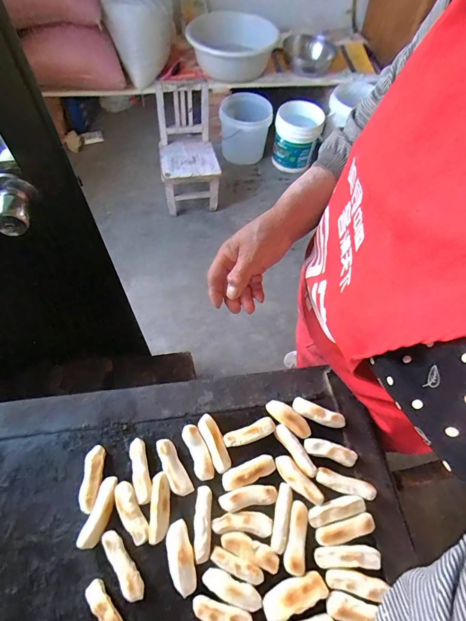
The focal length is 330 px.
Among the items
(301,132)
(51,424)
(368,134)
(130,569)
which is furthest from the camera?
(301,132)

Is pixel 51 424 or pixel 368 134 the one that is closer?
pixel 368 134

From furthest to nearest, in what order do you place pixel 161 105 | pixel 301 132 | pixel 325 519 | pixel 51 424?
pixel 301 132 > pixel 161 105 > pixel 51 424 > pixel 325 519

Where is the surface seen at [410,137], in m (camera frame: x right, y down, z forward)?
(0.134, -0.131, 0.249)

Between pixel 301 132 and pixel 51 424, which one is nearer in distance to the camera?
pixel 51 424

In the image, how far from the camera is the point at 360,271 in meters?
0.287

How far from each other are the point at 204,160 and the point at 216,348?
0.907 metres

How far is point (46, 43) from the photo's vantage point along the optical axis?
1.541 meters

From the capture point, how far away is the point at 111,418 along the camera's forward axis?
45.0 cm

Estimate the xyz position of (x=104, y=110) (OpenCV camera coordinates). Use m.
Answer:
(-0.758, -1.183, 1.952)

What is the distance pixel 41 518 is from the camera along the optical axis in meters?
0.395

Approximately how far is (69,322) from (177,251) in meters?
0.830

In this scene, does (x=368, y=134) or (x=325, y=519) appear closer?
(x=368, y=134)

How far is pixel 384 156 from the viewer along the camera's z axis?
0.268m

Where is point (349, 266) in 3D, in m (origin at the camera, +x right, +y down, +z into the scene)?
(0.107, -0.040, 0.302)

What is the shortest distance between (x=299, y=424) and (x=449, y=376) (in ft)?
0.888

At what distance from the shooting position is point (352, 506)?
1.295ft

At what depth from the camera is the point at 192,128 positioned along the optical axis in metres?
1.647

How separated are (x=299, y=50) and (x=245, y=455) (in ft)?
7.874

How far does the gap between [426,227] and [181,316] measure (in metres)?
1.278

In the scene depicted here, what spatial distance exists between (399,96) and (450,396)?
24.0 cm

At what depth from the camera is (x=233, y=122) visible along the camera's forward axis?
1.776 m

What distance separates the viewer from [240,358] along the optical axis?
133.7 cm
